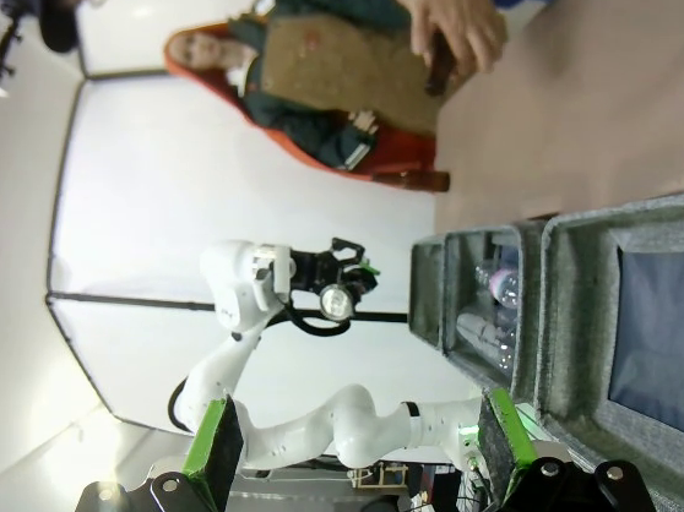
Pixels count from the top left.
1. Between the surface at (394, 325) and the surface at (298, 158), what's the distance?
0.67m
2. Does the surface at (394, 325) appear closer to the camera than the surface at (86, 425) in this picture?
yes
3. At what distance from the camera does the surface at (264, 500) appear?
3.44m
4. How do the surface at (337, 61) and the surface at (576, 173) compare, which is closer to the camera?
the surface at (576, 173)
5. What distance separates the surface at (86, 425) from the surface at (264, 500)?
1.97m
